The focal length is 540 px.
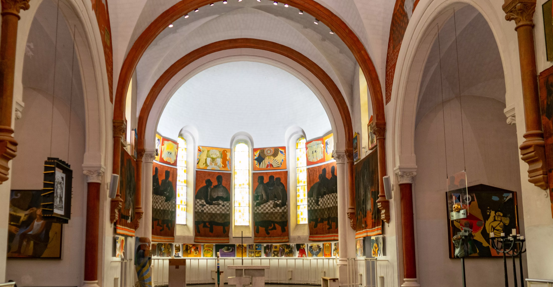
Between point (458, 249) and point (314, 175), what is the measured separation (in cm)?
1457

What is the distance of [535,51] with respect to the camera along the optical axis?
23.1ft

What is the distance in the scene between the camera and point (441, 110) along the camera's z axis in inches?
567

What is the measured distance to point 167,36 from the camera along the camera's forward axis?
17.8 meters

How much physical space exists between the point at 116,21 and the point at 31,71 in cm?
248

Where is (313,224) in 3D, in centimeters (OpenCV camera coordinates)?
(162, 361, 2404)

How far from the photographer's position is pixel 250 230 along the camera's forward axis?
25642 millimetres

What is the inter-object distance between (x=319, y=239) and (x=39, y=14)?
1570 centimetres

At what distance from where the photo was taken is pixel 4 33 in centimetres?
675

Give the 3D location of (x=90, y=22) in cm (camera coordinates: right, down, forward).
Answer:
(-398, -259, 1137)

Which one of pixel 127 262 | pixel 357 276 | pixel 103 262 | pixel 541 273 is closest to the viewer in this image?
pixel 541 273

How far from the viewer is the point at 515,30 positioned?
739 centimetres

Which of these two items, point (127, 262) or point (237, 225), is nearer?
point (127, 262)

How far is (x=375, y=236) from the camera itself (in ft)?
50.6

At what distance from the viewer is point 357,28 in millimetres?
14923

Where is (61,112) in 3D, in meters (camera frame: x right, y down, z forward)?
(-5.34, -0.77, 13.11)

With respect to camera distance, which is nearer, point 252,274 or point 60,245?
point 60,245

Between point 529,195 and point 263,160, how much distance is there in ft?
64.9

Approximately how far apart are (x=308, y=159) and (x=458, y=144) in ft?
38.3

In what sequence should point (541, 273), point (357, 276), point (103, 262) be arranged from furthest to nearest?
point (357, 276) > point (103, 262) > point (541, 273)

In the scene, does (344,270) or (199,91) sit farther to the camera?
(199,91)

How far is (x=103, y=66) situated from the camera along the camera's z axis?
41.1ft

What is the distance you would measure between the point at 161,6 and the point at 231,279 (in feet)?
31.5
